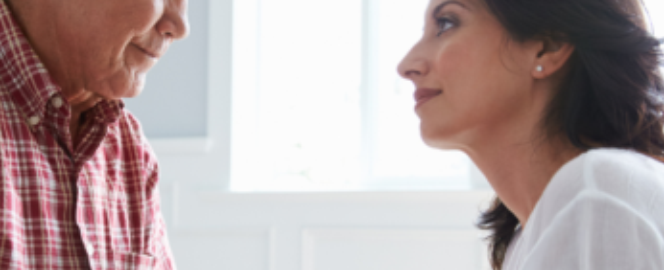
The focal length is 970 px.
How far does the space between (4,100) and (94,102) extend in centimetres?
18

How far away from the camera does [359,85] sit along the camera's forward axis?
3.28 meters

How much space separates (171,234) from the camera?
328cm

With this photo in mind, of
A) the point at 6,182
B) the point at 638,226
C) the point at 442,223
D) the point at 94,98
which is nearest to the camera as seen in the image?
the point at 638,226

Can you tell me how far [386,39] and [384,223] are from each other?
625 mm

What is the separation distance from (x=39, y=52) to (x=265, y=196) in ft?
6.52

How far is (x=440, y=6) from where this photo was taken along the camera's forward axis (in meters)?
1.20

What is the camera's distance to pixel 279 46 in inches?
134

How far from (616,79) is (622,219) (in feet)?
0.99

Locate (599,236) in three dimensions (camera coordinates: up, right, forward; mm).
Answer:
(-82, 214, 815)

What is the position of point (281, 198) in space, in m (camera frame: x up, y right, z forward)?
(-0.20, -0.16, 3.13)

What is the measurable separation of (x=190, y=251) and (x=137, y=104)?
556 millimetres

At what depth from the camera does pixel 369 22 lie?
126 inches

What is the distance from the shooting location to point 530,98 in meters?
1.13

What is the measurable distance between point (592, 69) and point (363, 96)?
7.06ft

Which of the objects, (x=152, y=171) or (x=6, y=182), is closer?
(x=6, y=182)

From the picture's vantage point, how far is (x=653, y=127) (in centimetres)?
109

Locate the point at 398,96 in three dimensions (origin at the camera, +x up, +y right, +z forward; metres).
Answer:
(0.13, 0.21, 3.23)

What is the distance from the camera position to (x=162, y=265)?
53.0 inches

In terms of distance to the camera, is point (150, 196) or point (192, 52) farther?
point (192, 52)

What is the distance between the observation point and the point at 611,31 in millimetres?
1095

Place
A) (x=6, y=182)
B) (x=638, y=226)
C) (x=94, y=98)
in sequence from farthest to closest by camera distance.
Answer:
(x=94, y=98) > (x=6, y=182) > (x=638, y=226)

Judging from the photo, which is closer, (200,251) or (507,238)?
(507,238)
